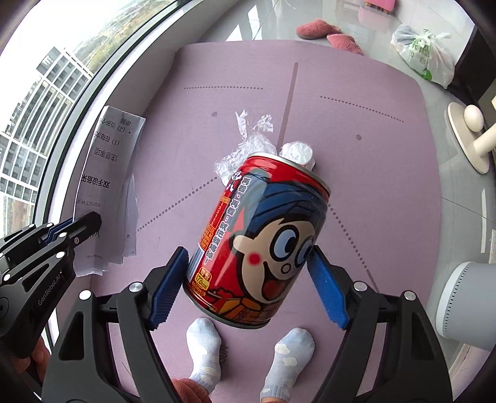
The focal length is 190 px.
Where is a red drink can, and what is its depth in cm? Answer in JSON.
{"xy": [266, 235], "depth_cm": 7.7}
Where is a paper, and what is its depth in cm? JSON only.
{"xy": [108, 173], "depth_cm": 11.8}
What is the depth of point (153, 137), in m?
0.527
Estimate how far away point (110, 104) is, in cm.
40.3
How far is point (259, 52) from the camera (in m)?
0.511
